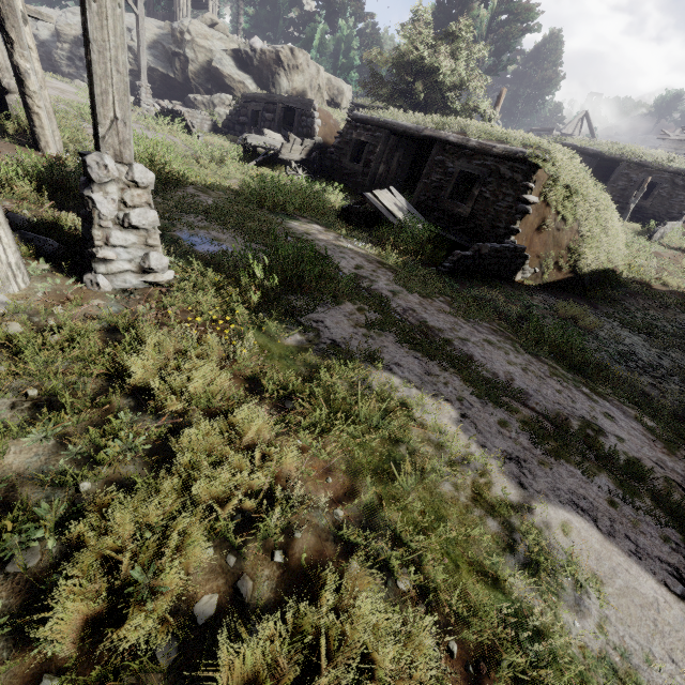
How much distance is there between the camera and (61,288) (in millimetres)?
3432

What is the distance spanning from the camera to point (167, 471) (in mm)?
2199

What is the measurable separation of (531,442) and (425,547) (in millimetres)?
1713

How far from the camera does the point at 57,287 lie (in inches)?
135

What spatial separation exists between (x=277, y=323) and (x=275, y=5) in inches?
1878

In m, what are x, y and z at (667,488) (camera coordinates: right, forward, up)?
(3.19, 3.36, -1.43)

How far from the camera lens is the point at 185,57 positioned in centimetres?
2027

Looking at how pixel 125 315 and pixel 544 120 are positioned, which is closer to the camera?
pixel 125 315

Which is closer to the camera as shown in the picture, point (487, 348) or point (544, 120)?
point (487, 348)

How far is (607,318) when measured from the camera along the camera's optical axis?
886 cm

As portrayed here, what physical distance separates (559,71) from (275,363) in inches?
2651

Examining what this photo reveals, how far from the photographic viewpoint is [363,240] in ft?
27.2

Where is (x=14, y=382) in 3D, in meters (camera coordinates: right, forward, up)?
(-2.30, 2.41, -0.28)

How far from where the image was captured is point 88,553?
165 centimetres

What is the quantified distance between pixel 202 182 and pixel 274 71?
18.5 metres

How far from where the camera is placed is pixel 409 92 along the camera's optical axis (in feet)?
64.1

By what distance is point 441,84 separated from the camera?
18688 millimetres

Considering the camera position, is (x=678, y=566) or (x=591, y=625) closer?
(x=591, y=625)

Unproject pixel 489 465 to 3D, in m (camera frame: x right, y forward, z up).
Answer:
(1.21, 2.80, -1.00)

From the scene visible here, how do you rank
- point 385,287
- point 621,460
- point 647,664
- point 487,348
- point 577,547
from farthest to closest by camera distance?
point 385,287 > point 487,348 > point 621,460 > point 577,547 > point 647,664

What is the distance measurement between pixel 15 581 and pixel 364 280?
16.7ft

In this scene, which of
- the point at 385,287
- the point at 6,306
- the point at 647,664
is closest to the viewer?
the point at 647,664

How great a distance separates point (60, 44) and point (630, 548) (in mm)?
34684
